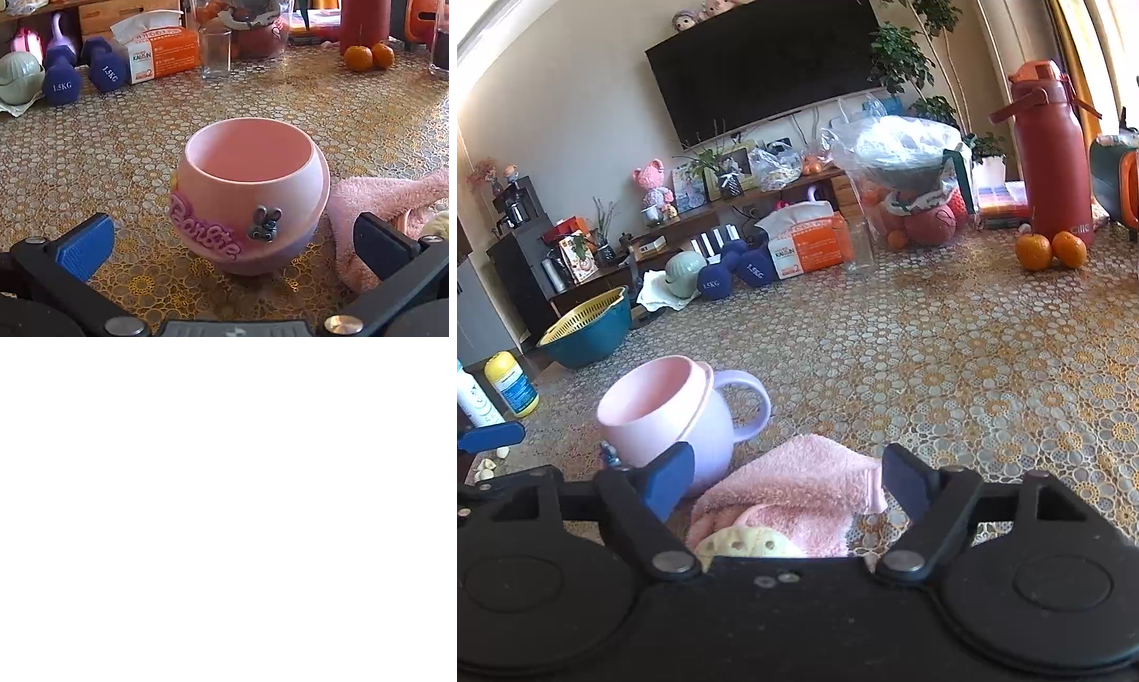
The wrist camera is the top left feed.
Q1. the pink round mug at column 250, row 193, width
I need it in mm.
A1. 94 mm

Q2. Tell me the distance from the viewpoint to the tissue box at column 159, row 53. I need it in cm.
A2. 61.4 cm

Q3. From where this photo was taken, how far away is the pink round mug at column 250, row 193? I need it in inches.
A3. 8.1 in

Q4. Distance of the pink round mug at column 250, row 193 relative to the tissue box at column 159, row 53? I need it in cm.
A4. 45.8 cm

